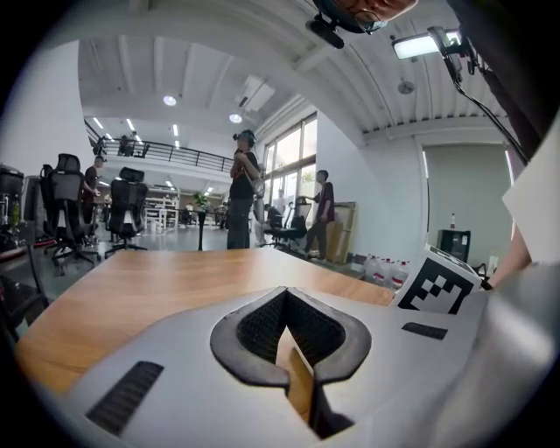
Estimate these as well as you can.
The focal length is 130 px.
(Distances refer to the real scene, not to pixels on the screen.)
The point at 290,162 and the point at 300,152 sit about 1.9 ft from each other.
The point at 298,223 appears at a camera distance of 8.0 ft.
From the camera's viewpoint, the closer of the point at 300,152 and the point at 351,167 is the point at 351,167.
The point at 290,162 has a depth from the camera of 15.0 ft.
The distance between the lens and the point at 168,196 is 16.5 ft.
